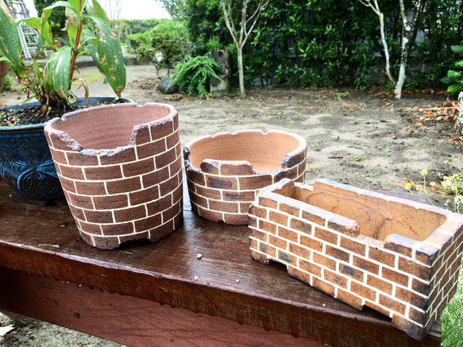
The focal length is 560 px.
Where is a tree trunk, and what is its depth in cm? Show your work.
Pixel: (385, 48)
Edge pixels: (380, 13), (393, 83)
Span in pixels = √((393 - 380)² + (83 - 13)²) = 71 px
Real span ≈ 59.8 cm
Depth = focal length × real span / span in pixels = 560 × 59.8 / 71 = 471.7 cm
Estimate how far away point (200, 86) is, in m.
5.340
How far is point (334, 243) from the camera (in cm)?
103.2
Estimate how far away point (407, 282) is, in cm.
96.0
